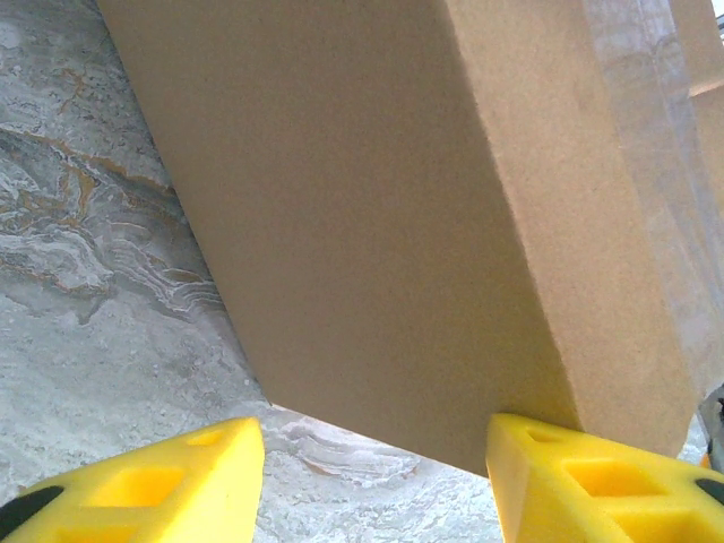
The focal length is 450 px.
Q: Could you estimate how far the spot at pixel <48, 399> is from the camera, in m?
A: 0.167 m
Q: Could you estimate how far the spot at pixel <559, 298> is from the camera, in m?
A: 0.077 m
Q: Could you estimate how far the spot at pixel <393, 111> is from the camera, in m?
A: 0.080 m
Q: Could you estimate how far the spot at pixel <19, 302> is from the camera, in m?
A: 0.165 m
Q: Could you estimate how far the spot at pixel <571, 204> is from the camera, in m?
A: 0.081 m
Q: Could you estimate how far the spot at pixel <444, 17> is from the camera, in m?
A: 0.066 m
